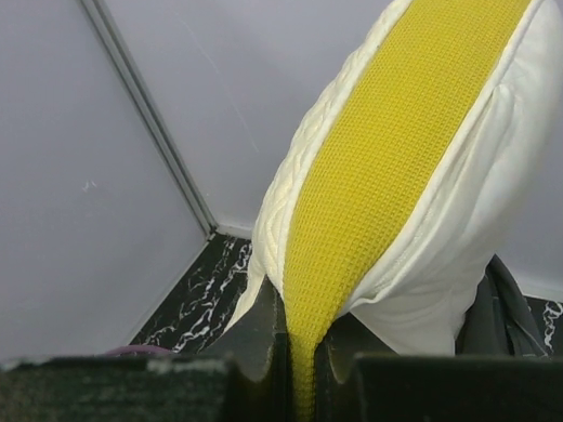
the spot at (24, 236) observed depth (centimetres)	71.5
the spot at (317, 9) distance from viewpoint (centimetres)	57.4
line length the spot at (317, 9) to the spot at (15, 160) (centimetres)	51.7
